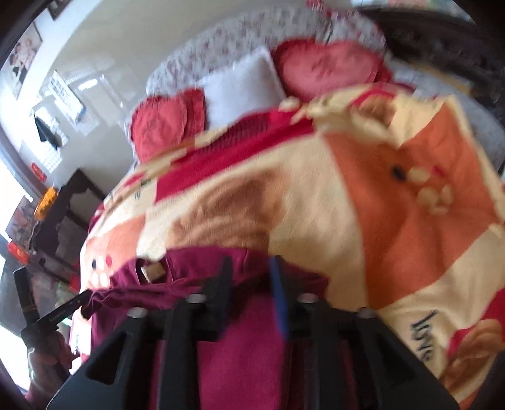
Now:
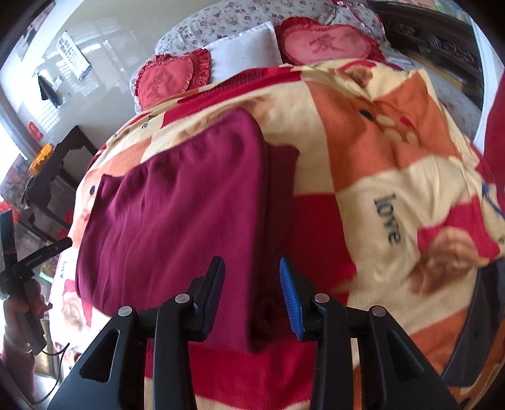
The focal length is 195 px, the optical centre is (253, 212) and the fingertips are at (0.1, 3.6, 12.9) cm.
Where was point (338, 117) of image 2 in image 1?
[373, 199]
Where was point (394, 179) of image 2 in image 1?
[438, 292]
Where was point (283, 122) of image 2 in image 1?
[304, 216]
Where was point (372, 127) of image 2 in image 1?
[414, 205]
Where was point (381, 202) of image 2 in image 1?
[420, 325]
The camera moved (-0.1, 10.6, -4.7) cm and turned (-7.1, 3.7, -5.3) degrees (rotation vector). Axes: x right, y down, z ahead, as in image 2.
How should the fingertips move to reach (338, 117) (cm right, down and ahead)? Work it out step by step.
In image 1: (373, 199)
Lens distortion: too large to triangulate
Estimated depth ~ 21.9 cm
Right of the camera ~ 11.3 cm
Down from the camera ~ -12.6 cm
From the fingertips = (right, down, depth) - fingertips = (11.3, -12.6, 21.9) - (0.1, 3.6, 12.9) = (11.2, -16.2, 9.0) cm
Between the fingers? no
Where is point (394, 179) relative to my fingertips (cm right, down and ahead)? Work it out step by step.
In image 1: (438, 292)
Lens distortion: too large to triangulate
Estimated depth ~ 16.7 cm
Right of the camera ~ 15.2 cm
Down from the camera ~ -3.5 cm
From the fingertips = (right, down, depth) - fingertips = (15.2, -3.5, 16.7) - (0.1, 3.6, 12.9) = (15.1, -7.1, 3.8) cm
Between the fingers? no
